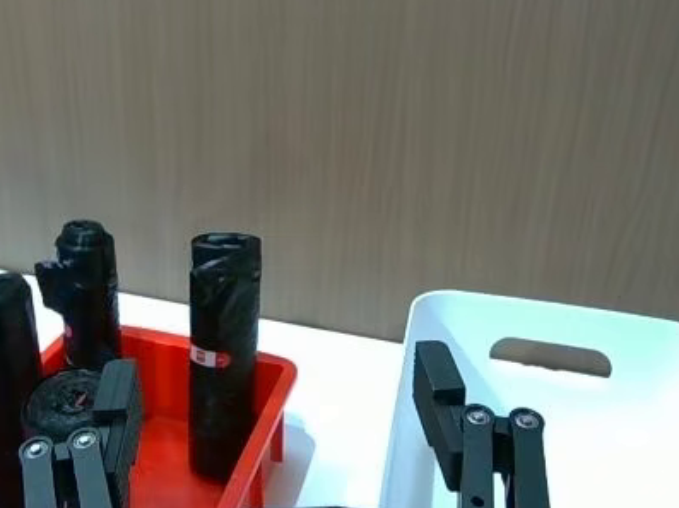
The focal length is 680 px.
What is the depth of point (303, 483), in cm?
45.3
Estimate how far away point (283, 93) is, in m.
0.57
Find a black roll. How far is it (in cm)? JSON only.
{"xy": [224, 277], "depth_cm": 41.4}
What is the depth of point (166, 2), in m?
0.58
